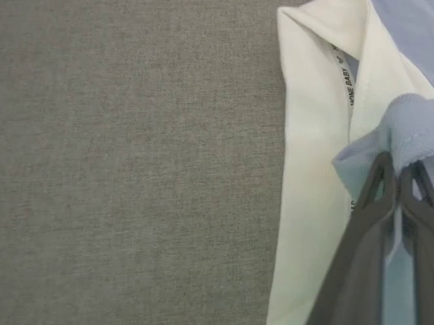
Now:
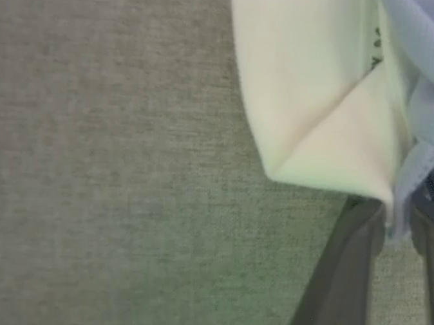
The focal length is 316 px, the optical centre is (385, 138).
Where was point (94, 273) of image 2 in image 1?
out of view
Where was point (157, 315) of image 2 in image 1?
out of view
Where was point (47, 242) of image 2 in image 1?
out of view
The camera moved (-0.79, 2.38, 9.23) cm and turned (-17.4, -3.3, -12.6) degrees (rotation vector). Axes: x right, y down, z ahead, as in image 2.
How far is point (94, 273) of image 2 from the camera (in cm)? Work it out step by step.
Match in image 1: out of view, so can't triangulate
Depth by eye ~ 9.1 cm
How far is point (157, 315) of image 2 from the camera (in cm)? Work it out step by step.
Match in image 1: out of view, so can't triangulate
Depth by eye ~ 9.7 cm
